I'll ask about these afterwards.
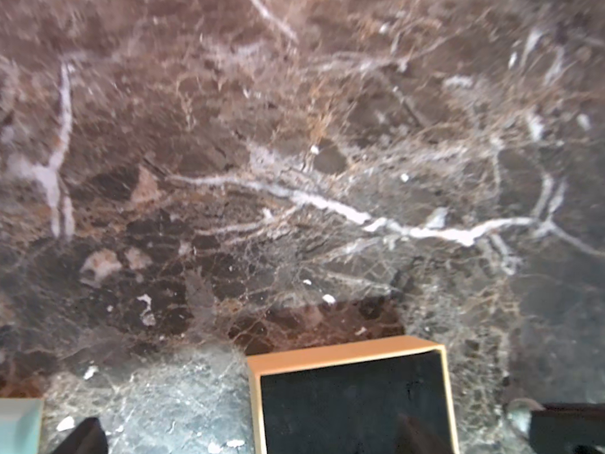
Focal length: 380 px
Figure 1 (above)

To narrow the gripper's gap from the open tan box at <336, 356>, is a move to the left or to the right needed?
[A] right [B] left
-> A
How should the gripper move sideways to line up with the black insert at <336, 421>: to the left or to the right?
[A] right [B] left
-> A
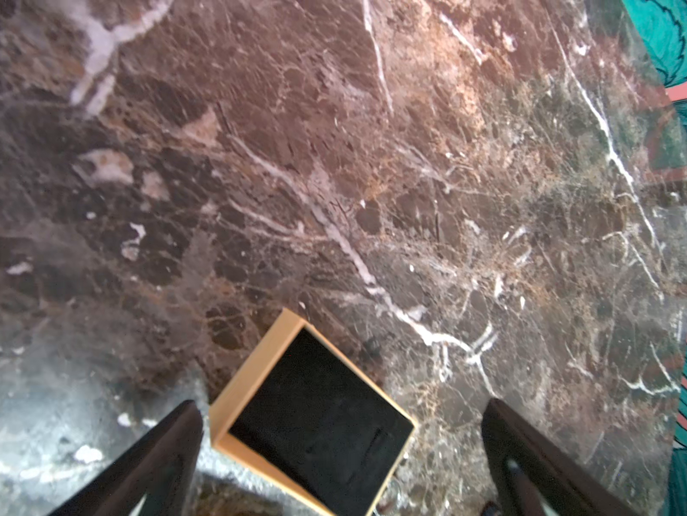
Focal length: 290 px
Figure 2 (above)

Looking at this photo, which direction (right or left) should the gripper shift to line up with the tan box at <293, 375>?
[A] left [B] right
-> A
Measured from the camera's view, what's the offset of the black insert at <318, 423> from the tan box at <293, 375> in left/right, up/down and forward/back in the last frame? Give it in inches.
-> right: 0.4 inches, then down: 0.8 inches, then forward: 0.1 inches
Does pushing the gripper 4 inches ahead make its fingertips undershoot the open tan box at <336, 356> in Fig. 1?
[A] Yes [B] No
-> B
